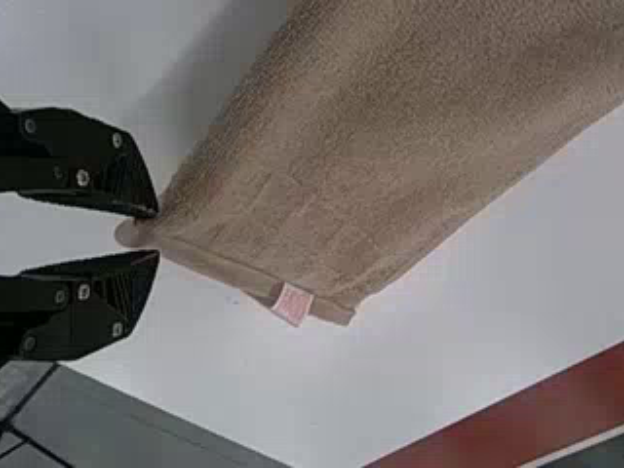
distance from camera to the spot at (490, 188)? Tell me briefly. Maybe 242 mm.
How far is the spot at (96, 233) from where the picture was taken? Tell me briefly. 242 mm, roughly.
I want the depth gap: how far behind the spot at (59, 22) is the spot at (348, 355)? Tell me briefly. That's about 157 mm.
